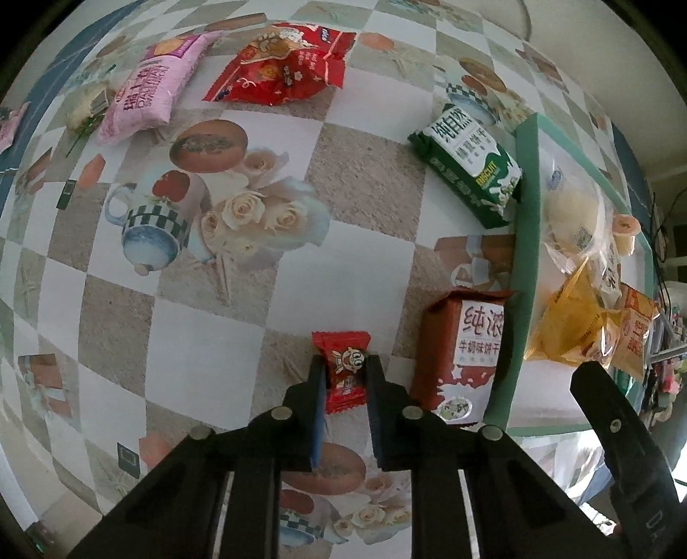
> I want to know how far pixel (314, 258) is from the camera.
Close to 0.130 meters.
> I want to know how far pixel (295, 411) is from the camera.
Close to 0.082 meters.
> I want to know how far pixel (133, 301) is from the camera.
Close to 0.115 meters.
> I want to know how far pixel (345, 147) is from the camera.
Close to 0.133 meters.
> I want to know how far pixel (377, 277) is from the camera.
Close to 0.134 meters.
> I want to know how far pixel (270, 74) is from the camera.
Close to 0.109 meters.
